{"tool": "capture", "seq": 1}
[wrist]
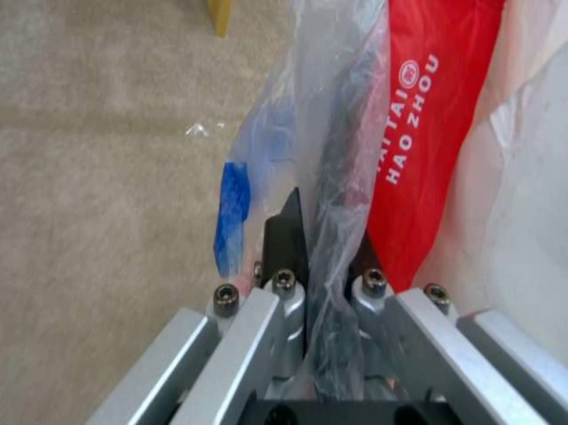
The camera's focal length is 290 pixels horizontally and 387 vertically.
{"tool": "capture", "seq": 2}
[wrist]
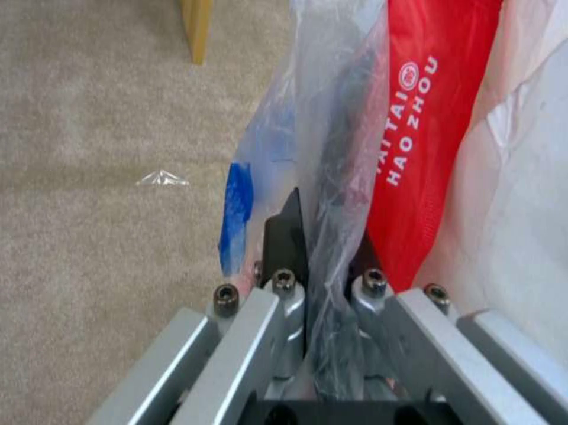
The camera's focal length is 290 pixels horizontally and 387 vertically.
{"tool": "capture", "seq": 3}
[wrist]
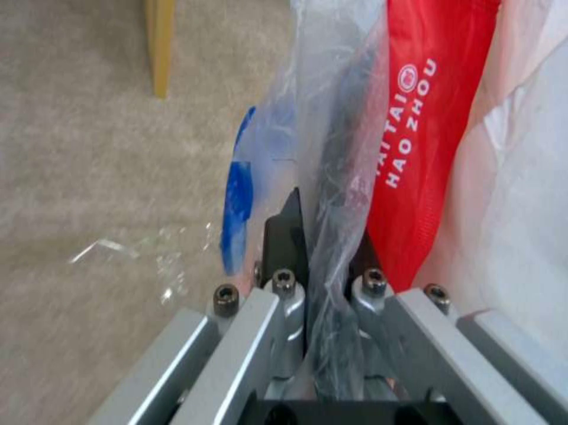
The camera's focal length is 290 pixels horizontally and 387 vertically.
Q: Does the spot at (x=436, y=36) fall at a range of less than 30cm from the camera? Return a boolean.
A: true
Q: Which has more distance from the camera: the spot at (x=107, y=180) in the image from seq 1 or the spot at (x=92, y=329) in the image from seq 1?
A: The spot at (x=107, y=180) in the image from seq 1 is further away.
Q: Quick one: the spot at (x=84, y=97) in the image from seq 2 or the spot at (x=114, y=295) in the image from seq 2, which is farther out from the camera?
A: The spot at (x=84, y=97) in the image from seq 2 sits farther back.
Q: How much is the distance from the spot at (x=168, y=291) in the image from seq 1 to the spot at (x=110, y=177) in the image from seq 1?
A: About 21cm apart.
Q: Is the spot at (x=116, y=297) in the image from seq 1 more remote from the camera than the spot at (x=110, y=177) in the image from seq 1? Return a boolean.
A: false
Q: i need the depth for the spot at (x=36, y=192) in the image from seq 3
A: Somewhere near 48cm.
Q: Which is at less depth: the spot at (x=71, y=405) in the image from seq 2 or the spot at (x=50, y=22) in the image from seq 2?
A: The spot at (x=71, y=405) in the image from seq 2 is nearer the lens.
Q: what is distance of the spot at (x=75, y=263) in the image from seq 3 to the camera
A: Close to 46cm.
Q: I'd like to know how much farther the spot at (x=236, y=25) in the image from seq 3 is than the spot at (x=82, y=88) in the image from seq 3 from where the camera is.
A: I'd say 31cm.
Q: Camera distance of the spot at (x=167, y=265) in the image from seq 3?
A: I'd say 52cm.
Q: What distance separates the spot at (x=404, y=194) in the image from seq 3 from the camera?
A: I'd estimate 14cm.
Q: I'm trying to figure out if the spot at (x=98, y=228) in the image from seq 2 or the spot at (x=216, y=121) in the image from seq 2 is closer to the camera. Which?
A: It looks like the spot at (x=98, y=228) in the image from seq 2 is nearer.
